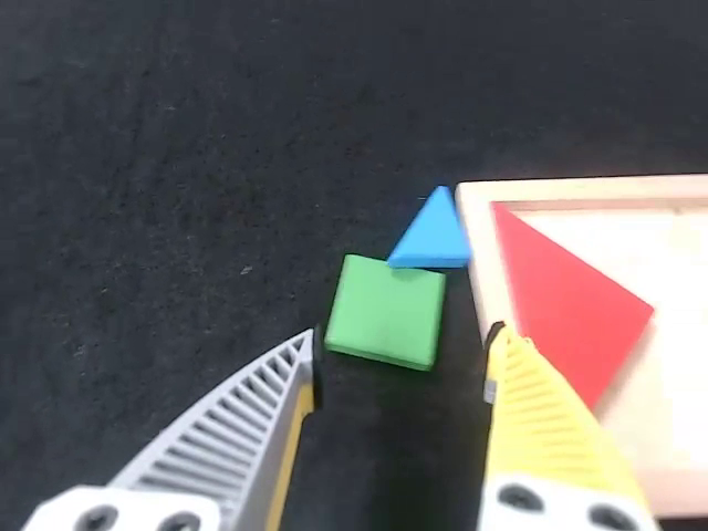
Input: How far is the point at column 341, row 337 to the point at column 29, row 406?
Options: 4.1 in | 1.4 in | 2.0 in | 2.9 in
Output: 4.1 in
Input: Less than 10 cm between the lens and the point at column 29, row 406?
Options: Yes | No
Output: No
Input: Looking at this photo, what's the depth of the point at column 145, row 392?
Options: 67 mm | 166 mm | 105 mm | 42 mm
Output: 166 mm
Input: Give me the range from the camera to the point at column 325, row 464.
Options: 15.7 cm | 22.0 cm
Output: 15.7 cm
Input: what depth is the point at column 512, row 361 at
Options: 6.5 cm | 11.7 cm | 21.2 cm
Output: 11.7 cm
